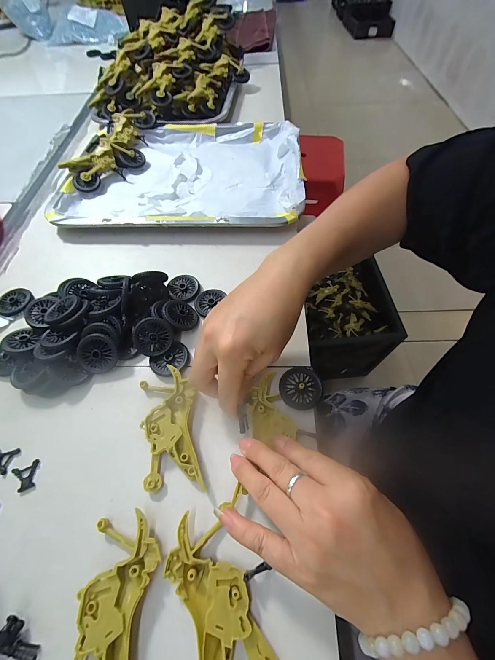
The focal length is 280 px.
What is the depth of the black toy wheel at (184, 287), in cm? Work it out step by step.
Opposite edges: (166, 287), (201, 287)
Actual size ≈ 3.9 cm
Apparent size = 201 − 166 = 35 px
Depth = focal length × actual size / apparent size = 280 × 3.9 / 35 = 31.2 cm
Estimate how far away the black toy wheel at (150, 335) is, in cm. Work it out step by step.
Opposite edges: (131, 337), (174, 337)
Actual size ≈ 4.2 cm
Apparent size = 174 − 131 = 43 px
Depth = focal length × actual size / apparent size = 280 × 4.2 / 43 = 27.3 cm
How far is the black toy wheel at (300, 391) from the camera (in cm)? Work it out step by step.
Opposite edges: (278, 388), (322, 389)
Actual size ≈ 3.9 cm
Apparent size = √((322 − 278)² + (389 − 388)²) = 44 px
Depth = focal length × actual size / apparent size = 280 × 3.9 / 44 = 24.8 cm
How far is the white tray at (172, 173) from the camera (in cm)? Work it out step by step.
Opposite edges: (48, 204), (305, 196)
Actual size ≈ 39.4 cm
Apparent size = √((305 − 48)² + (204 − 196)²) = 257 px
Depth = focal length × actual size / apparent size = 280 × 39.4 / 257 = 42.9 cm
